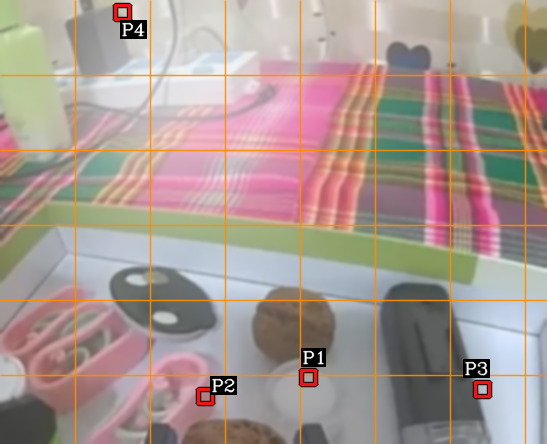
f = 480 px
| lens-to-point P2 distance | 14.9 cm |
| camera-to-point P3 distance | 15.4 cm |
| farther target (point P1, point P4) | point P4 |
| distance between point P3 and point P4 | 56.0 cm |
